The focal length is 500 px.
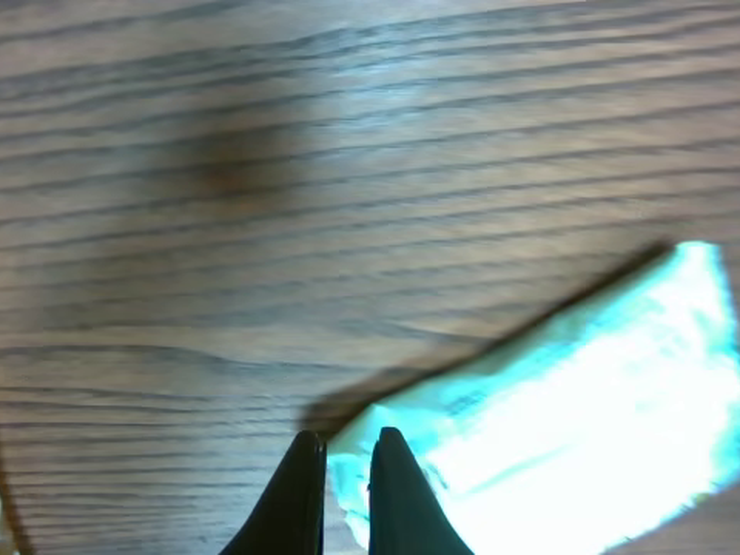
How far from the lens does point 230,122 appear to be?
0.417 feet

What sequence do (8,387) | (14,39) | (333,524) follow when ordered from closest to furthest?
(14,39) → (8,387) → (333,524)

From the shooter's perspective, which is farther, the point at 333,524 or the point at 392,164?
the point at 333,524

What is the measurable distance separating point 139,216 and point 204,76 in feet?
0.13

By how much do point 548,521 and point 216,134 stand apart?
14.8cm

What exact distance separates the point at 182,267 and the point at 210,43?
0.06m

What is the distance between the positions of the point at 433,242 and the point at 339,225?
28 millimetres

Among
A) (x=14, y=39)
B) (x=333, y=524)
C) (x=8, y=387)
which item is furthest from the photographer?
(x=333, y=524)

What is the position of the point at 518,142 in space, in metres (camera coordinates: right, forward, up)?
(0.041, 0.142, 0.038)

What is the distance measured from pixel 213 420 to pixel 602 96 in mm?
146

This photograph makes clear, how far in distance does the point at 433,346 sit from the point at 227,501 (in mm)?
83

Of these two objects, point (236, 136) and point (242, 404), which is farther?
point (242, 404)

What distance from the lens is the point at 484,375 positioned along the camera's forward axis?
0.15 meters

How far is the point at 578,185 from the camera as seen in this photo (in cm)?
14.9

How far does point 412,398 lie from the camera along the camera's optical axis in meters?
0.15

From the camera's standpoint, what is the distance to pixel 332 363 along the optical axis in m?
0.15

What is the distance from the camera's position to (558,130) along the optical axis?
0.471 ft

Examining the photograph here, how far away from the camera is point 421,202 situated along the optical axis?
142 millimetres

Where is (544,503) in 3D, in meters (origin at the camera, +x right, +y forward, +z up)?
(0.052, 0.153, -0.068)

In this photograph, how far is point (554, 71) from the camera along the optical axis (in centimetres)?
13.9

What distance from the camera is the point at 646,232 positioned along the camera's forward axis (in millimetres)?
157

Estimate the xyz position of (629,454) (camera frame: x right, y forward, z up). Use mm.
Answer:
(77, 152, -52)

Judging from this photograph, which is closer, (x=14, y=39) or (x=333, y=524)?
(x=14, y=39)
